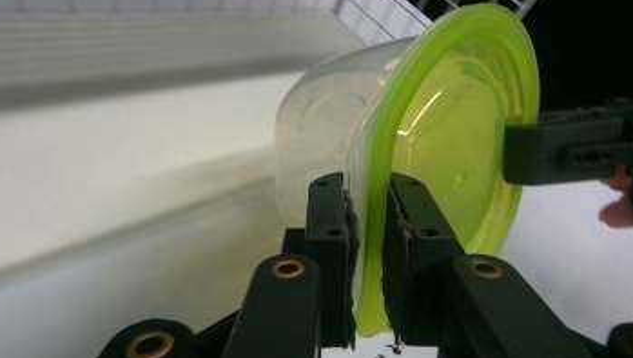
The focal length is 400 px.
Q: Looking at this photo, what's the depth of the tub at (x=450, y=131)?
[A] 267 millimeters
[B] 146 millimeters
A: B
Q: Which is nearer to the camera, would you say: the spot at (x=519, y=109) or the spot at (x=356, y=17)?
[A] the spot at (x=356, y=17)
[B] the spot at (x=519, y=109)
A: B
Q: 300 millimeters: is the spot at (x=37, y=160) farther than that from the camera?
[A] Yes
[B] No
A: B
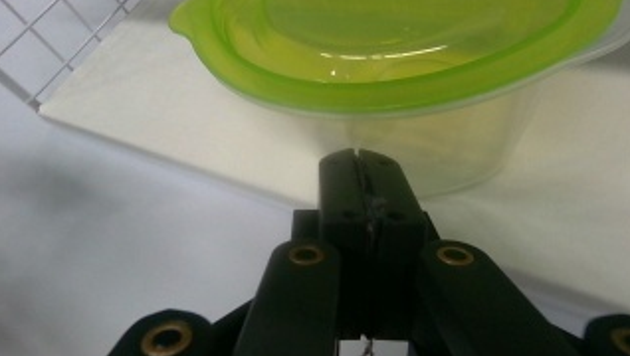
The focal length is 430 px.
Q: Looking at this photo, what's the depth of the spot at (x=147, y=309)?
[A] 94 millimeters
[B] 56 millimeters
[C] 159 millimeters
A: C
Q: Which is nearer to the camera, would you say: the spot at (x=4, y=226) or the spot at (x=54, y=329)?
[A] the spot at (x=54, y=329)
[B] the spot at (x=4, y=226)
A: A
Q: 300 millimeters: is the spot at (x=601, y=188) farther than that from the camera?
[A] No
[B] Yes
A: A
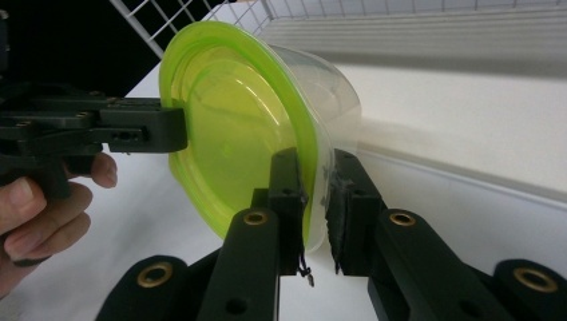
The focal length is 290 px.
Q: Looking at this photo, what's the depth of the spot at (x=183, y=154)?
[A] 169 millimeters
[B] 81 millimeters
A: A
Q: Which is nearer to the camera, would you say: the spot at (x=460, y=44) or the tub at (x=233, y=134)?
[A] the spot at (x=460, y=44)
[B] the tub at (x=233, y=134)
A: B
Q: 360 millimeters: is the spot at (x=522, y=179) farther than that from the camera?
[A] No
[B] Yes
A: A
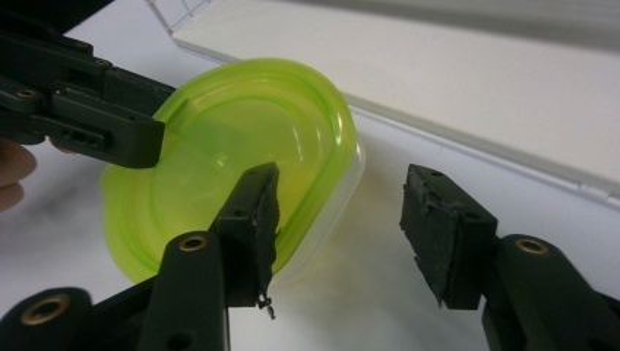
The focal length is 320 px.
Q: Looking at this photo, what's the depth of the lime-green lid at (x=221, y=146)?
[A] 139 millimeters
[B] 65 millimeters
[C] 294 millimeters
A: A
Q: Which is nearer to the camera, would you say: the spot at (x=347, y=212) or the spot at (x=120, y=154)?
[A] the spot at (x=347, y=212)
[B] the spot at (x=120, y=154)
A: B
Q: 220 millimeters: is the spot at (x=126, y=259) farther than that from the camera?
[A] Yes
[B] No
A: B
